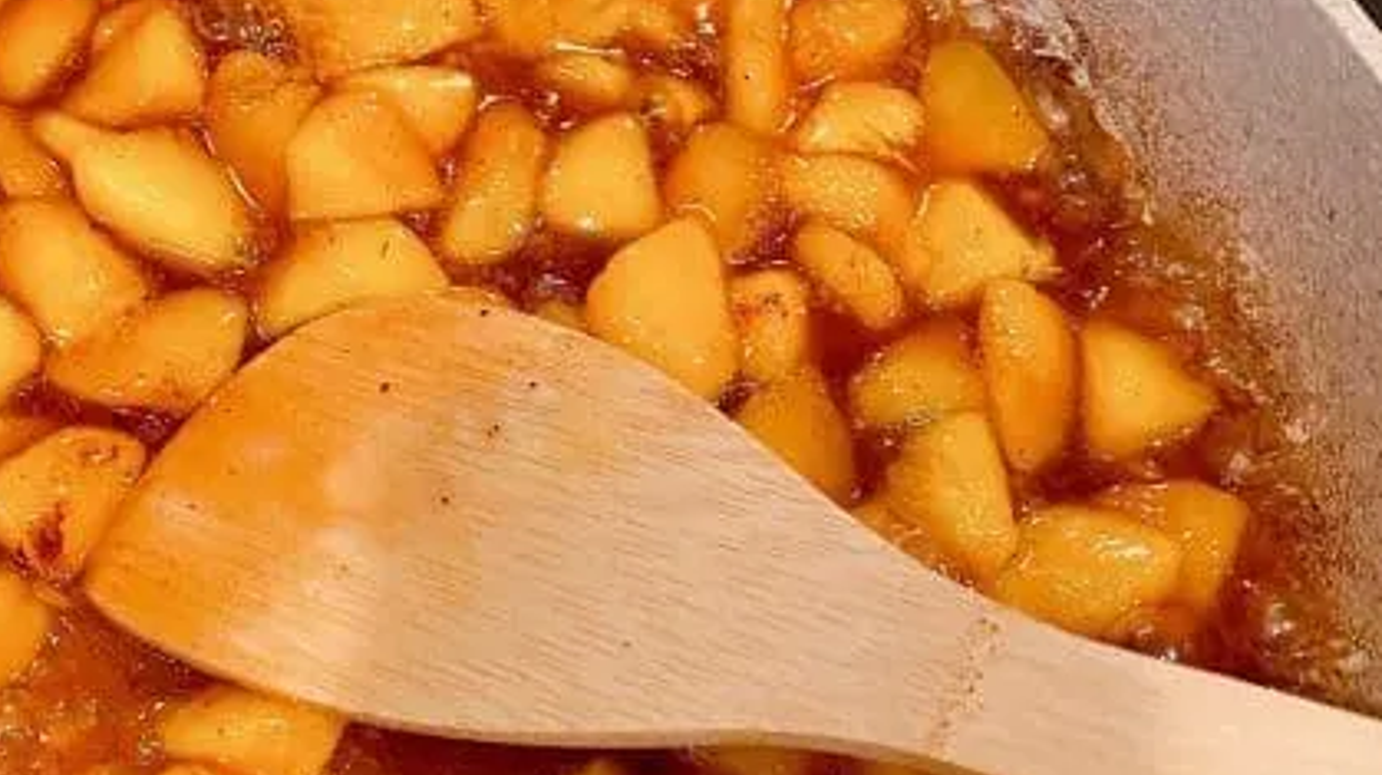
Measured from the camera, the wooden spoon head is 317 mm away.
